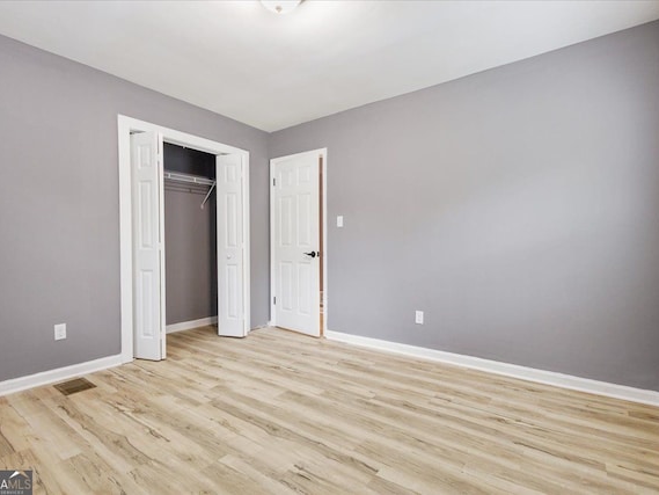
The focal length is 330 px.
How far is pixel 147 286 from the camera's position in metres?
3.12

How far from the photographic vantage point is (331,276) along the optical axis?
385 cm

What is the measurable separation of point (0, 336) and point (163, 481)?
72.5 inches

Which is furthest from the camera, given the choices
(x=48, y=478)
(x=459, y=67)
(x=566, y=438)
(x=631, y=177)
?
(x=459, y=67)

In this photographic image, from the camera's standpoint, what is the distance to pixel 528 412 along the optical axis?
2.14 m

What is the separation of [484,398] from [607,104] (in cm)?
226

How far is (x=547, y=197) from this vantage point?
2562mm

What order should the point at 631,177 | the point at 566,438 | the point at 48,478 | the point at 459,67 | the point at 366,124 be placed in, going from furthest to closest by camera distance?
the point at 366,124 > the point at 459,67 > the point at 631,177 > the point at 566,438 > the point at 48,478

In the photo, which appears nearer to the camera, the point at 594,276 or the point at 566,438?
the point at 566,438

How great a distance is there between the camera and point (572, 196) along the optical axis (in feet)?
8.09

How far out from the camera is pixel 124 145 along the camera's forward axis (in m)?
2.97

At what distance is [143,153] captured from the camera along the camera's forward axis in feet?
10.2

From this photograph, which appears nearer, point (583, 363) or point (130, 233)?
point (583, 363)

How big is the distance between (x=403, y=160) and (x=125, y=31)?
2.48m

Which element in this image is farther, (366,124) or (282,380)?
(366,124)

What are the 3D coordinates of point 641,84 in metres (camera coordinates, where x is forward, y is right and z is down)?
(2.26, 2.13, -1.12)

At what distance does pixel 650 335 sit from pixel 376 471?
2106 millimetres

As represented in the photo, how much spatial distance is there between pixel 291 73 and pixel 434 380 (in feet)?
9.38

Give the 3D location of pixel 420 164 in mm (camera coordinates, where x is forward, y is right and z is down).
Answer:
(3209, 888, -811)

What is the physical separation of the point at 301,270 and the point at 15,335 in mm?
2591

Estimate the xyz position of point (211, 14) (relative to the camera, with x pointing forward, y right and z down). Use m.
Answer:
(2.13, -0.77, -1.51)

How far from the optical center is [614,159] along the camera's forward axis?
2.33 metres

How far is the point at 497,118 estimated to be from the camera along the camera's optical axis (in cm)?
279
